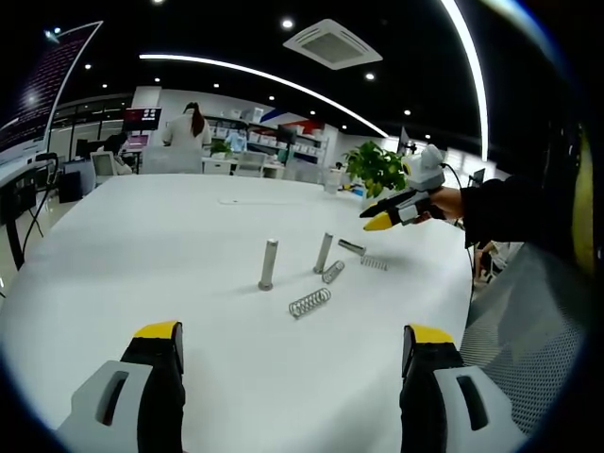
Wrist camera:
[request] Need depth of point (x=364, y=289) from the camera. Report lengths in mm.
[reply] 259 millimeters
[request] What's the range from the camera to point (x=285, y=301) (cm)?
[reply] 20.8 centimeters
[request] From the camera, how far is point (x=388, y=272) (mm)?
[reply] 320 millimeters
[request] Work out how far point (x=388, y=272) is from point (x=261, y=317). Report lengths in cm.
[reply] 24.1 centimeters
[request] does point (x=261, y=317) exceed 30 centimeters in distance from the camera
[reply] no
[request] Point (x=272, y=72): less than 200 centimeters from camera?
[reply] no
